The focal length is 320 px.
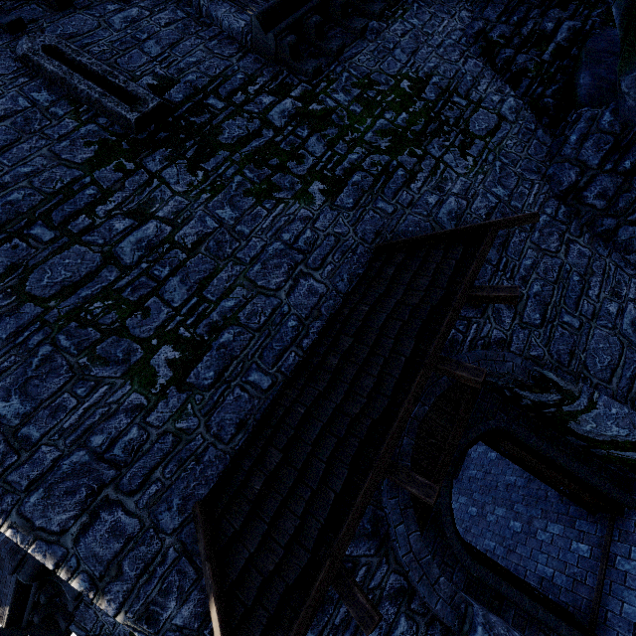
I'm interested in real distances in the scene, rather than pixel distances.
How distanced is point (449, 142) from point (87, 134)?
248 inches

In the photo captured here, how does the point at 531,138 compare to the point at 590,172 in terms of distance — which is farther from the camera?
the point at 531,138

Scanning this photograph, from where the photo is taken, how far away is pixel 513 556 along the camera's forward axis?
6305mm

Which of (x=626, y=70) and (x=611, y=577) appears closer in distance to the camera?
(x=611, y=577)

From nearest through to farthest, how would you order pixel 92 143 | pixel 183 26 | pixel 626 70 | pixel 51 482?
pixel 51 482 → pixel 92 143 → pixel 626 70 → pixel 183 26

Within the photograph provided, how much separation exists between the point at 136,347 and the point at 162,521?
1.99 m

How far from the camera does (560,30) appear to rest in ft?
24.1

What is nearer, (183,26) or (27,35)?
(27,35)

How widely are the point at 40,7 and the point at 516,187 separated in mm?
9379

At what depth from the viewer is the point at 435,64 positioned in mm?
7012

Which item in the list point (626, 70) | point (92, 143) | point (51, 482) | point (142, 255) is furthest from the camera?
point (626, 70)

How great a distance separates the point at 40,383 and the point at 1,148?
12.1 feet

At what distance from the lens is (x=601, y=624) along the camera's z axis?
14.7ft

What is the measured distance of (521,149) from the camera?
253 inches

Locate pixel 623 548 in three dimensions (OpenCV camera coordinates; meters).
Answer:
(4.58, 3.45, 4.77)

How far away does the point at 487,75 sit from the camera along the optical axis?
7160 mm

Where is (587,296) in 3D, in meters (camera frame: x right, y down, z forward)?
(4.54, -0.36, 5.35)

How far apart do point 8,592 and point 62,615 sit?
52.0 inches

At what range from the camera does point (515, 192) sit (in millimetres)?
5973

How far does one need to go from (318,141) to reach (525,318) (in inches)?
180

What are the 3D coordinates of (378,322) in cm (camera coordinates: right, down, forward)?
(79, 6, 418)

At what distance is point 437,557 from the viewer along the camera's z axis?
172 inches

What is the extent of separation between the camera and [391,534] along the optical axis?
3.63 metres
